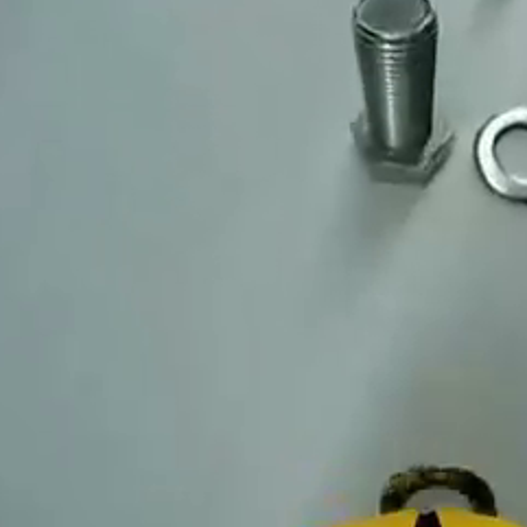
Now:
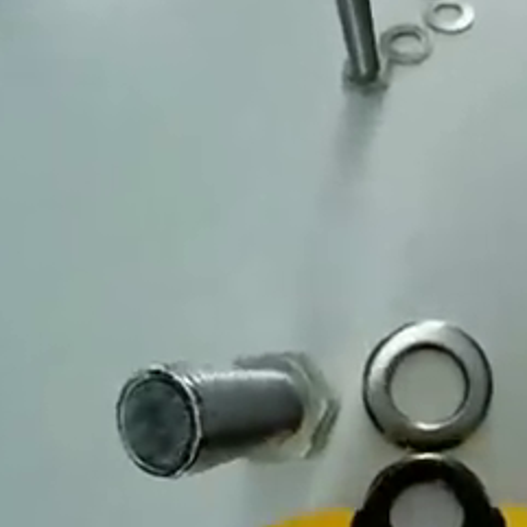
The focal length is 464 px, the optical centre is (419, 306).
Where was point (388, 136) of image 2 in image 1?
[518, 0]
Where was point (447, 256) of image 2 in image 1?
out of view
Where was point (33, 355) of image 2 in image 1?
[151, 94]
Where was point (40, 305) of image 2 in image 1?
[173, 57]
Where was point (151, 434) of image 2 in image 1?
[391, 11]
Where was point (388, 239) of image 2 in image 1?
[509, 59]
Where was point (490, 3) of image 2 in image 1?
out of view
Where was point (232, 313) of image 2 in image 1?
hidden
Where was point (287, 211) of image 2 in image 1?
hidden
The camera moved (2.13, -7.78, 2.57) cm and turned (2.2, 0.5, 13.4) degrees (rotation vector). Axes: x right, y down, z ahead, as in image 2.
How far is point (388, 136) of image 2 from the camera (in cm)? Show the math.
Match in image 1: (518, 0)
Lens distortion: too large to triangulate
Estimated depth ≈ 15.0 cm
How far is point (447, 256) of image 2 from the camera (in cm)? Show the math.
Match in image 1: out of view, so can't triangulate
Estimated depth ≈ 14.3 cm
